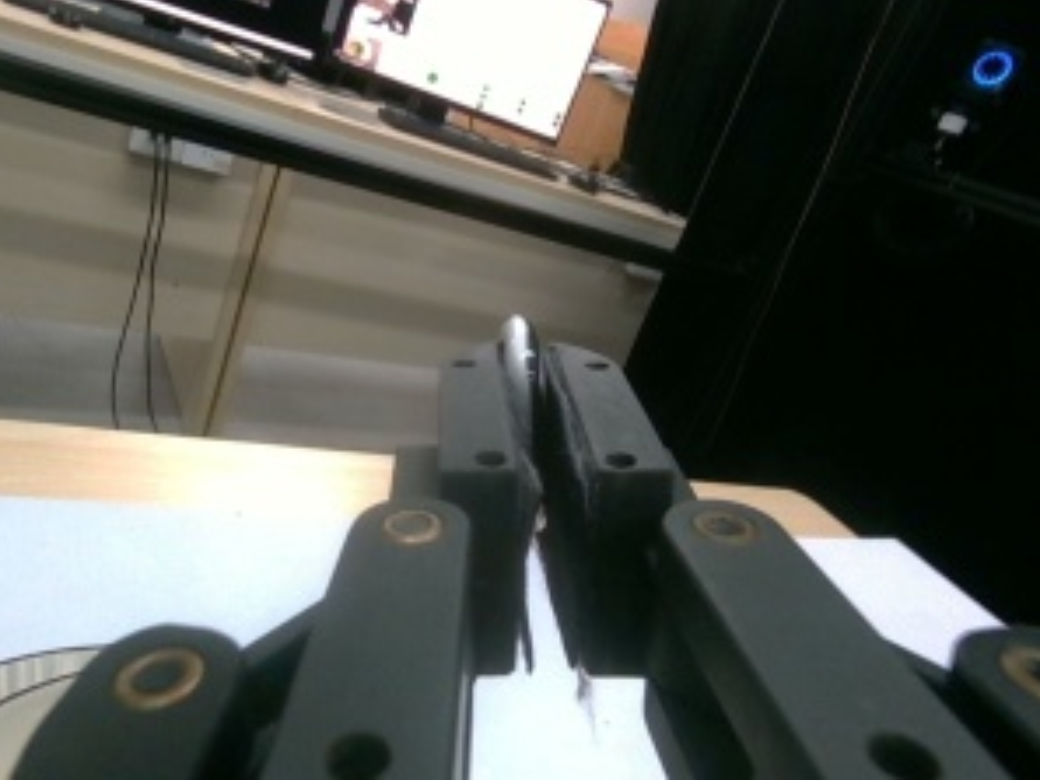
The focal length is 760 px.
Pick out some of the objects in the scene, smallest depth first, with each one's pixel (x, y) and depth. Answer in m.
1. white power socket: [183, 152], 1.263 m
2. black keyboard: [404, 120], 1.635 m

